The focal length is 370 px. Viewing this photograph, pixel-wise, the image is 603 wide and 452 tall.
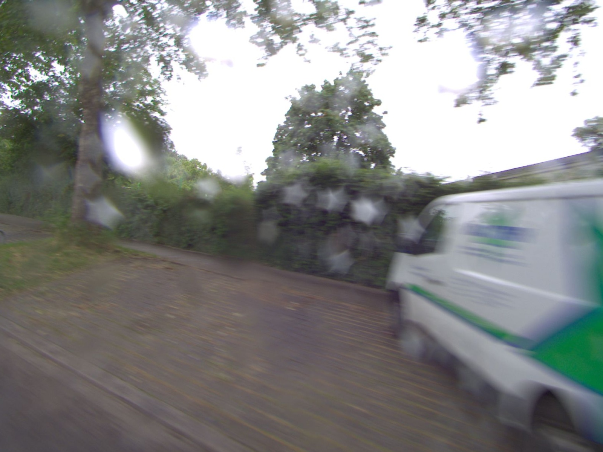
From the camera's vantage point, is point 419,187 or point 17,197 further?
point 17,197

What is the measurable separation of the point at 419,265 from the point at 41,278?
6.37 m

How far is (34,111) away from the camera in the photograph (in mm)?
17447

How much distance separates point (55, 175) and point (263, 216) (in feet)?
42.8

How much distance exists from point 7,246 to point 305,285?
7140 mm

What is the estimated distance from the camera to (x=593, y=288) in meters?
1.97

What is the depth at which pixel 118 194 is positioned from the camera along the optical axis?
14.7 m

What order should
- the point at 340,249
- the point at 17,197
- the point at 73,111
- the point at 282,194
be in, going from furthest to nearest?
the point at 17,197 → the point at 73,111 → the point at 282,194 → the point at 340,249

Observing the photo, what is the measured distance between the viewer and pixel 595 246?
6.53ft

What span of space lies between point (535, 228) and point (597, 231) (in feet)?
1.62

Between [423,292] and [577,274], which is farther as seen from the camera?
[423,292]

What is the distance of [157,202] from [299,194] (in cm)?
664

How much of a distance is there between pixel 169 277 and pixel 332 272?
385 cm

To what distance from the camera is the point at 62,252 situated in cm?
837

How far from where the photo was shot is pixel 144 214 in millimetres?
13884

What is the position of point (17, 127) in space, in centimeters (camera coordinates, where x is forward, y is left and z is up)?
(1697, 1258, 422)

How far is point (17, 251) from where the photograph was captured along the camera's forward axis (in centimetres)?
824

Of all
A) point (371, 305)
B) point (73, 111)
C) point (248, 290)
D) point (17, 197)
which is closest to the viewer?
point (371, 305)

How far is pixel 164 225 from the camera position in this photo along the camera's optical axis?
527 inches

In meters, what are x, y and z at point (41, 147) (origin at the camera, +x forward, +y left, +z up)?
(17.99, 12.27, 3.55)

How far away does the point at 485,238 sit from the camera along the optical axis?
10.2ft

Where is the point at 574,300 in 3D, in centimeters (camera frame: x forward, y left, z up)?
(206, -155, -41)

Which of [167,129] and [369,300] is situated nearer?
[369,300]
